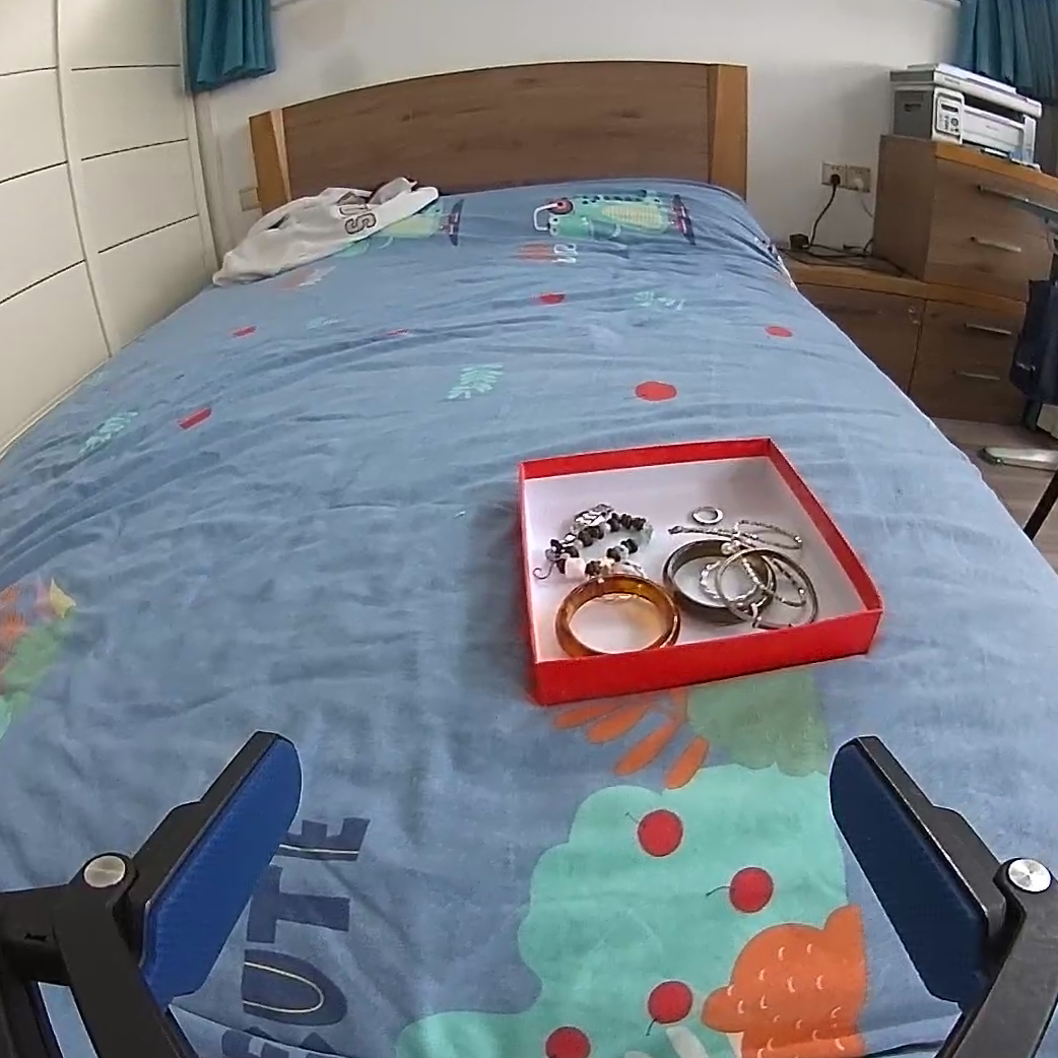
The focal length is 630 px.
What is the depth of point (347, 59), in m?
1.431
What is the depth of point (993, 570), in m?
0.398
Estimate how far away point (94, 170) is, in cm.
111.5
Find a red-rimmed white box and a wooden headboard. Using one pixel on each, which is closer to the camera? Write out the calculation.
Red-rimmed white box: pixel (740, 476), depth: about 49.7 cm
Wooden headboard: pixel (486, 128), depth: about 155.1 cm
Compare the depths: 49.7 < 155.1
Answer: red-rimmed white box
